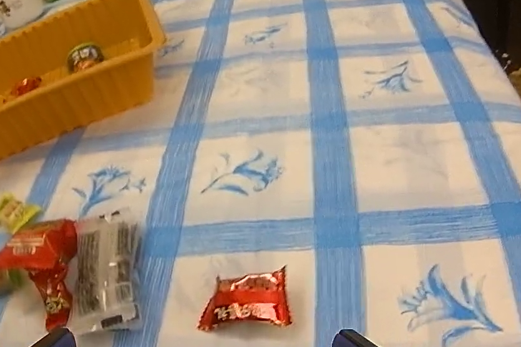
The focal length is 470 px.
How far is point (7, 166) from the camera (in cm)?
42.5
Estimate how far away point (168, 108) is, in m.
0.42
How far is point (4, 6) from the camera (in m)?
0.69
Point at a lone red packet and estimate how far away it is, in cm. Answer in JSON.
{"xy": [246, 299], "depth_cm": 25.3}
